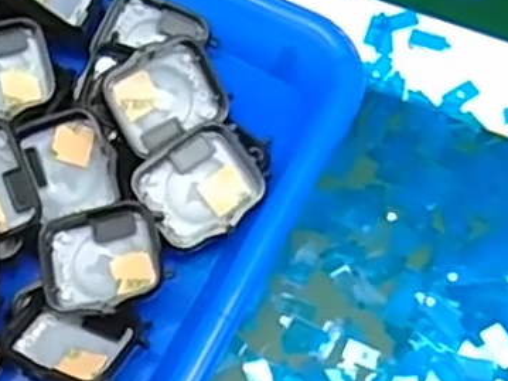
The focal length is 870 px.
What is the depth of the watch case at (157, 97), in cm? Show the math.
Endpoints: (112, 117), (212, 69)
Actual size ≈ 4.2 cm
Size in the image = √((212 − 112)² + (117 − 69)²) = 111 px
Distance from the camera = focal length × actual size / size in the image = 870 × 4.2 / 111 = 32.9 cm
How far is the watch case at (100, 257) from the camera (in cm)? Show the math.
Endpoints: (39, 255), (161, 255)
Actual size ≈ 4.4 cm
Size in the image = 161 − 39 = 122 px
Distance from the camera = focal length × actual size / size in the image = 870 × 4.4 / 122 = 31.4 cm
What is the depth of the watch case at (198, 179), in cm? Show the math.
Endpoints: (158, 229), (256, 160)
Actual size ≈ 4.5 cm
Size in the image = √((256 − 158)² + (229 − 160)²) = 120 px
Distance from the camera = focal length × actual size / size in the image = 870 × 4.5 / 120 = 32.6 cm
